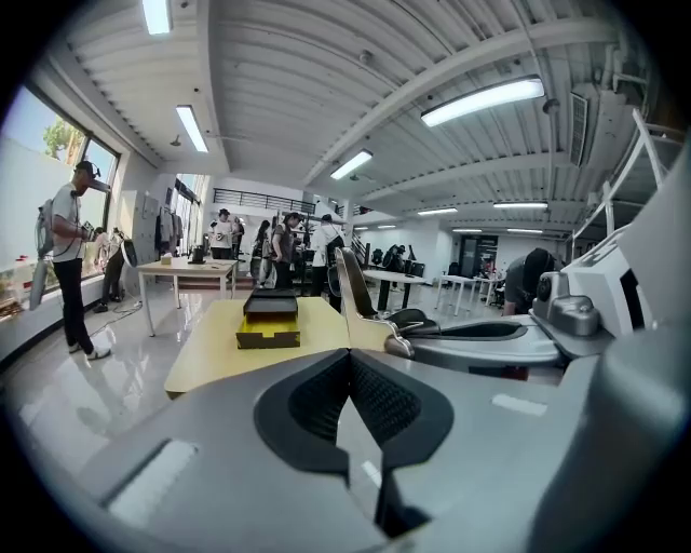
Is the distance from the camera to pixel [298, 136] smaller than the distance from the camera to pixel [329, 151]?
yep
Between pixel [329, 151] and pixel [275, 158], how far is it?
6 feet
Answer this for the image: pixel [275, 158] closer to the camera than pixel [271, 176]?
yep
Which one is closer up, pixel [338, 331] or pixel [218, 273]?
pixel [338, 331]
Report the point-to-point distance between pixel [373, 186] and pixel [298, 136].
13 feet
Along the viewing direction, how far away is pixel [373, 186]?
21 feet
distance pixel [271, 176] and pixel [218, 273]
17 feet
